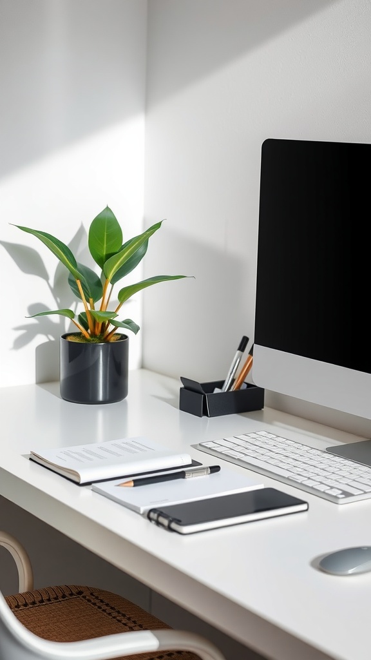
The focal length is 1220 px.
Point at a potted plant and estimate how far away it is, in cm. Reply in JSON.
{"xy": [96, 315], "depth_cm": 192.9}
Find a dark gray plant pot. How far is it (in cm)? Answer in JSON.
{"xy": [94, 371], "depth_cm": 193.1}
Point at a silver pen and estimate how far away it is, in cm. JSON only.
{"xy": [235, 363], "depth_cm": 191.6}
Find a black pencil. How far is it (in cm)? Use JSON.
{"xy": [171, 475], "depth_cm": 157.3}
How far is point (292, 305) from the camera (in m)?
1.77
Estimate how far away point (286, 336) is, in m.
1.78
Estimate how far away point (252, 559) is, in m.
1.39
